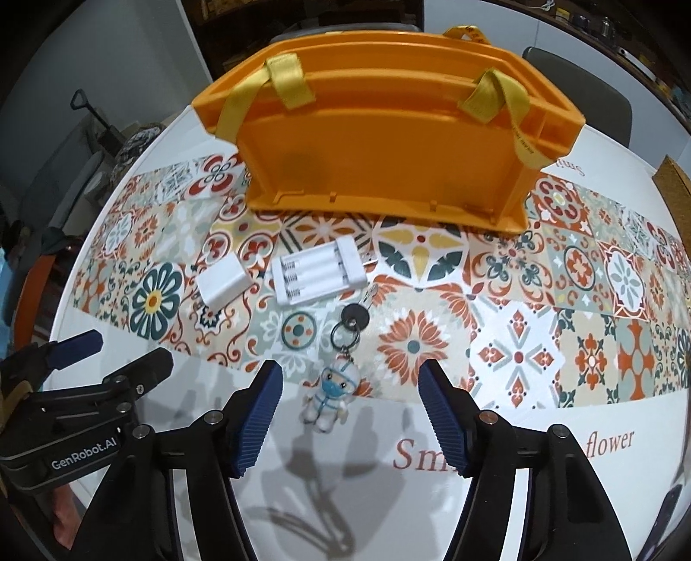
### Does the white plug adapter at [225, 281] or the small figure charm at [330, 398] sit farther from the camera? Answer in JSON.
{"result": "white plug adapter"}

### Roughly how far is the white battery charger at [317, 271] from the tiled-pattern mat at [561, 302] in the actual scene (inches)? Round it. Answer in JSON.
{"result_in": 9}

### How far is the white plug adapter at [225, 281] located from the orange rigid tote at [388, 143] (inches)? Round it. Answer in JSON.
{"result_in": 7}

### What distance is the tiled-pattern mat at [561, 302] from the camera at (inches)? Round it. Answer in JSON.
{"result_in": 8}

